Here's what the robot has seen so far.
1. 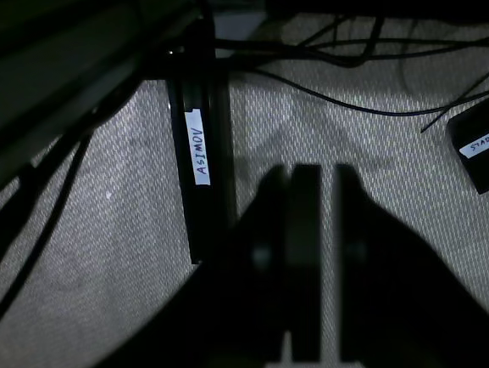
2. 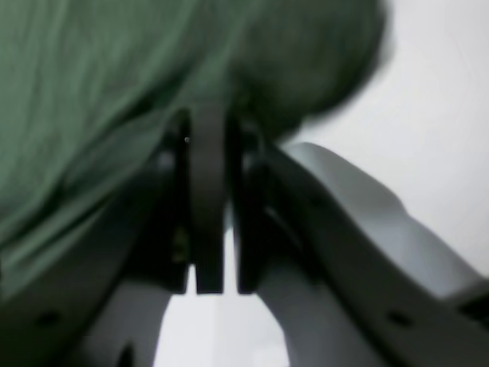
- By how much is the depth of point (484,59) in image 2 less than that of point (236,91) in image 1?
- 46.5 cm
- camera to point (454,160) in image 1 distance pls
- roughly 56.3 cm
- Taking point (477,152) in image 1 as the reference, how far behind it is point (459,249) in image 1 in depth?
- roughly 9.2 cm
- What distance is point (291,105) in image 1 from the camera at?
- roughly 57.6 cm
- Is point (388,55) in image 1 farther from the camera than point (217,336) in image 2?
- yep
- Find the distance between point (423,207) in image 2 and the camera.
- roughly 12.4 cm
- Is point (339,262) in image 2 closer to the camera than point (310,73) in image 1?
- yep
